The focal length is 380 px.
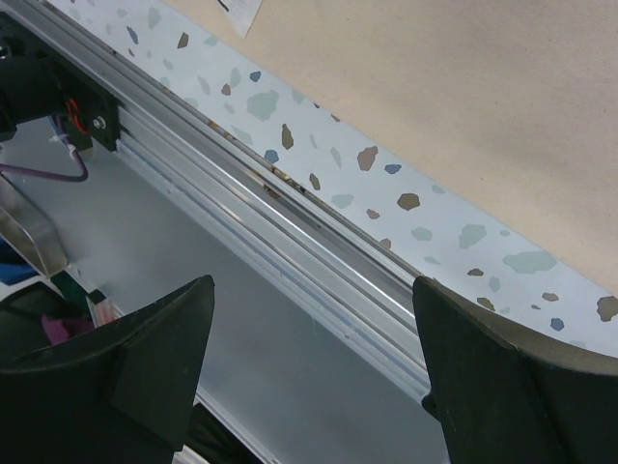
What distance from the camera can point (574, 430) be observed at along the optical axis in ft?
0.193

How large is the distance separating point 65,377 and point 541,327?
259 mm

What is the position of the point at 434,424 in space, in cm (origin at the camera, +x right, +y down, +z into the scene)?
(11.0, 17.5, 35.3)

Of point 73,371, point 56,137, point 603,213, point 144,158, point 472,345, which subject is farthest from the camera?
point 56,137

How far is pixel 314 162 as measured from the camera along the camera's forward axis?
0.918 feet

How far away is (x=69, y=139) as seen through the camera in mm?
493

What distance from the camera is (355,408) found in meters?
0.416

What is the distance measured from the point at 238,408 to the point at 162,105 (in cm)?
49.9

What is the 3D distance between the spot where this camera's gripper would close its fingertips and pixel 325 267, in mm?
182

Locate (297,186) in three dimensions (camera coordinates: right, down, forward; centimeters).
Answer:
(-1.5, -4.2, 30.7)

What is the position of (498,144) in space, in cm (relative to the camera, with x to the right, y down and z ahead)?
(9.5, -4.9, 19.7)

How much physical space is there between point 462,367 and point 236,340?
0.446 meters

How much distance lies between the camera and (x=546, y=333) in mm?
240

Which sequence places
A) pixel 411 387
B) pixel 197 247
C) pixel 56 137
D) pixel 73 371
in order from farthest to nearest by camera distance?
pixel 56 137, pixel 197 247, pixel 411 387, pixel 73 371

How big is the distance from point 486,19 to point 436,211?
0.353ft

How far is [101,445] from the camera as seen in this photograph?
72 millimetres

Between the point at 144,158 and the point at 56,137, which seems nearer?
the point at 144,158

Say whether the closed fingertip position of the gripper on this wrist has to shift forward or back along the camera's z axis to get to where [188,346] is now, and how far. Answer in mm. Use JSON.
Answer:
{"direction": "back", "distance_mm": 32}

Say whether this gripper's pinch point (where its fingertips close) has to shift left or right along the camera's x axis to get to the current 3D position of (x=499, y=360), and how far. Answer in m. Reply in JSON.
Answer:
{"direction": "right", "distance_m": 0.040}

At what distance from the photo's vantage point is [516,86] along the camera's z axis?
179mm

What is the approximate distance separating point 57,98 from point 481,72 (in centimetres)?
43.1

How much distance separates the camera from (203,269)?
1.513 feet

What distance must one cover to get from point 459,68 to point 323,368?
0.325 metres

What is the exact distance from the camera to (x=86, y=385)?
2.61 inches

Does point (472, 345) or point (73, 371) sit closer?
point (73, 371)

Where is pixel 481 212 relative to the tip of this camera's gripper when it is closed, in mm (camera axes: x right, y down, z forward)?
(99, -33, 74)

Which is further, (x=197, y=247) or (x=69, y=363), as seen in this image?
(x=197, y=247)
